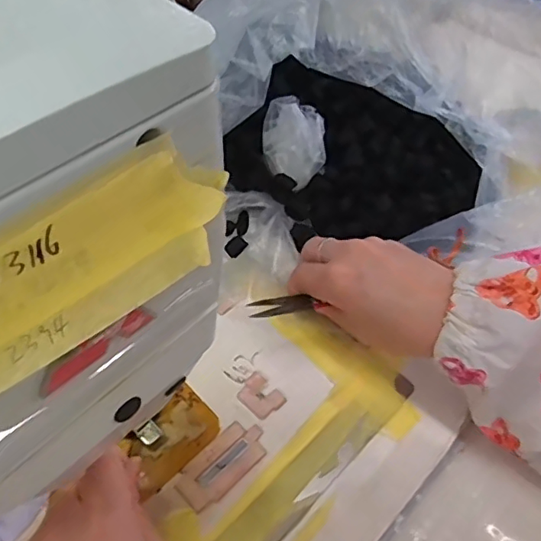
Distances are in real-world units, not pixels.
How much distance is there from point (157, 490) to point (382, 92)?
1.056 ft

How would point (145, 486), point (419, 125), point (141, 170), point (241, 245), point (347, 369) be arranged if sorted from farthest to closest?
point (419, 125), point (241, 245), point (347, 369), point (145, 486), point (141, 170)

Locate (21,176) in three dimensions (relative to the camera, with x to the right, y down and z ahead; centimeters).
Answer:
(-4.9, -1.9, 10.9)

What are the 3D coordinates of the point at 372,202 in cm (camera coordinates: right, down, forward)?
(7.5, -5.0, 40.5)

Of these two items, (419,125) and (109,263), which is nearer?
(109,263)

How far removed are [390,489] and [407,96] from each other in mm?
283

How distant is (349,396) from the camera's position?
0.344m

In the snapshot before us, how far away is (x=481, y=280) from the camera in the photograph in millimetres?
287

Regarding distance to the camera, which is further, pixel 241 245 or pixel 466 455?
pixel 241 245

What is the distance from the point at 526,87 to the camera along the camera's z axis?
1.325 ft

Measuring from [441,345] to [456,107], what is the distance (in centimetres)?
21.2

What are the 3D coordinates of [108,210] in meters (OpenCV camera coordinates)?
(-0.037, -0.014, 0.126)

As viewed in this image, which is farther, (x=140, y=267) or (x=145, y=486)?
(x=145, y=486)

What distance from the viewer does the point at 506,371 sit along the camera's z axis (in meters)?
0.273

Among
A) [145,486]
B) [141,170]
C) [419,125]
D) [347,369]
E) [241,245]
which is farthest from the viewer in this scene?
[419,125]

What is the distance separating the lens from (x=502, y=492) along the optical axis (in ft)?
1.042

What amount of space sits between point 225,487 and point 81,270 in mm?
217

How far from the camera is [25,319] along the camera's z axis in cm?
12.4

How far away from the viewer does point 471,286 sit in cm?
29.0

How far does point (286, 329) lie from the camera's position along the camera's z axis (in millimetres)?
375

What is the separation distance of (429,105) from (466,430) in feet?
0.782

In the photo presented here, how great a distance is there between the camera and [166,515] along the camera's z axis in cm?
29.9

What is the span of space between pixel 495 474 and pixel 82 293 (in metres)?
0.283
